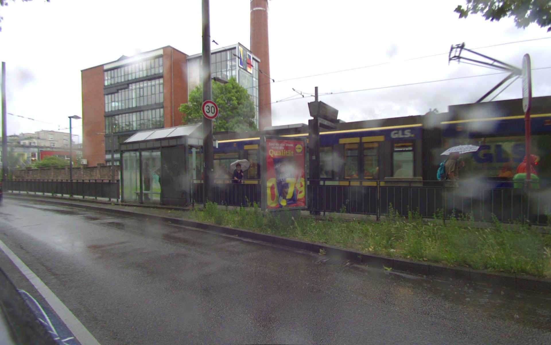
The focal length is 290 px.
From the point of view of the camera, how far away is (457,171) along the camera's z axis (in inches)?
273

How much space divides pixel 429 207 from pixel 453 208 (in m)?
0.47

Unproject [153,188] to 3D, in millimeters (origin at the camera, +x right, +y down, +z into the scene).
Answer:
(-4777, 669, 11616)

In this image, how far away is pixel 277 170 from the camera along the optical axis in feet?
23.8

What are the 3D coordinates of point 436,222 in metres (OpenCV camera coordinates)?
(3.28, 0.98, 5.70)

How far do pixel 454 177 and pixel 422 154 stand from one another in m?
2.15

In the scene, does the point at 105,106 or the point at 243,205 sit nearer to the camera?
the point at 243,205

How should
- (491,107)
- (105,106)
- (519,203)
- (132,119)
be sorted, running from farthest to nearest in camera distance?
(105,106) > (132,119) > (491,107) > (519,203)

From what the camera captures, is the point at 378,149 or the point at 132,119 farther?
the point at 132,119

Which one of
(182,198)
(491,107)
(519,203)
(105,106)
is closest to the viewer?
(519,203)

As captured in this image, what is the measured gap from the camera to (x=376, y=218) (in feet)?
23.9

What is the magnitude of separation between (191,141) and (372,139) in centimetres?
649

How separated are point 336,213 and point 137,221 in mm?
7102

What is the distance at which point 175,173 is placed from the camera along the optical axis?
10.9 meters

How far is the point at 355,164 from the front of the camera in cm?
1001

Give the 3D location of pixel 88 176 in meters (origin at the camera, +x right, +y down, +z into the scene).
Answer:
(-21.37, 0.50, 33.41)

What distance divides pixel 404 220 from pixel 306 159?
2791mm

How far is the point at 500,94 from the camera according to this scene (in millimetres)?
8230

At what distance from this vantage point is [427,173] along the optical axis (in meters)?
8.86

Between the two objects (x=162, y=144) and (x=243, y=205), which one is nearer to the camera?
(x=243, y=205)

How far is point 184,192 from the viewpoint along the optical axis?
10574 mm

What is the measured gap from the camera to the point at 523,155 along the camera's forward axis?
7.01 m

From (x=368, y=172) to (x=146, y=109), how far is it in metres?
37.2
